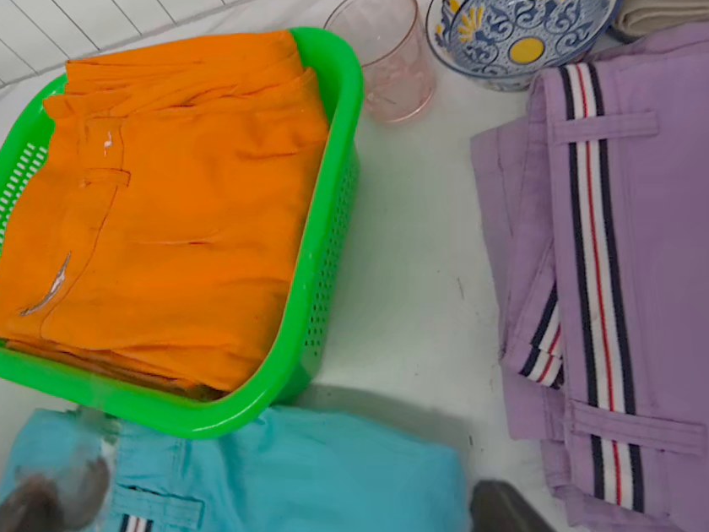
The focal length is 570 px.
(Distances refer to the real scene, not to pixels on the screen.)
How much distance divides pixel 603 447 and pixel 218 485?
220 millimetres

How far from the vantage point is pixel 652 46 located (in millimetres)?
372

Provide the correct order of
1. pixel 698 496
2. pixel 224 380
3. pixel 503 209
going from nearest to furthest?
pixel 698 496 → pixel 224 380 → pixel 503 209

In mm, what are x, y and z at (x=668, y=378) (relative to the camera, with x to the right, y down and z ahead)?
(147, 47, 308)

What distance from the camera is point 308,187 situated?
1.258 ft

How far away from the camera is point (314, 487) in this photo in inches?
13.62

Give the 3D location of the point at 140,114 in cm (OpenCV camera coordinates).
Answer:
(-17.7, -11.6, 43.6)

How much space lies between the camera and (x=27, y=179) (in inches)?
19.02

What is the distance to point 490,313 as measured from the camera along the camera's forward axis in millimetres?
374

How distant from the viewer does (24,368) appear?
14.26 inches

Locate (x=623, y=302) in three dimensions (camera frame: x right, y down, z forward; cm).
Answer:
(13.7, 1.5, 32.5)

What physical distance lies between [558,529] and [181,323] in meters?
0.230

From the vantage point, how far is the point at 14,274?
42.8 cm

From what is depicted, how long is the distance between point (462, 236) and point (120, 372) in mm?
243

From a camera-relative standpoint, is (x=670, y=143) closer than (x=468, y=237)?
Yes

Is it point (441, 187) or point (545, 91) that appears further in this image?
point (441, 187)

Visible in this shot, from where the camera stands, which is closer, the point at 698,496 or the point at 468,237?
the point at 698,496

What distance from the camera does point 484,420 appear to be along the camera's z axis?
13.90 inches

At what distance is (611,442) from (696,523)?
0.041 metres

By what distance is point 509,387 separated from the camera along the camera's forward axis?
1.130 ft

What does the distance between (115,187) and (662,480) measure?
388 millimetres

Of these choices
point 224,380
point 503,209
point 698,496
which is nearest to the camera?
point 698,496

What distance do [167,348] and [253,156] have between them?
0.136 meters
